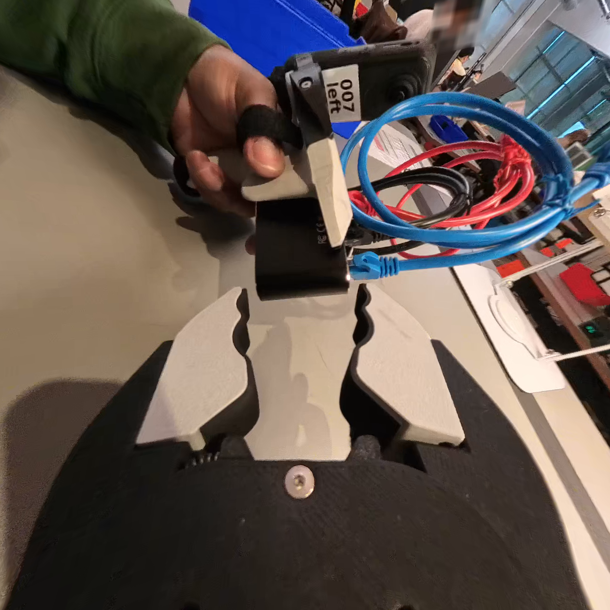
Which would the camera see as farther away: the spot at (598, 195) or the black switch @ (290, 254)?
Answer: the spot at (598, 195)
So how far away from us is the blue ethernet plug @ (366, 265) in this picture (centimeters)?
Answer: 13.6 cm
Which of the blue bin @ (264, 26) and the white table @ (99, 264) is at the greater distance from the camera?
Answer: the blue bin
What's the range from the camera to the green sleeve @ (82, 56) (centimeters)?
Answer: 18.4 cm
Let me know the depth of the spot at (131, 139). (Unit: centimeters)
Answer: 22.9 cm
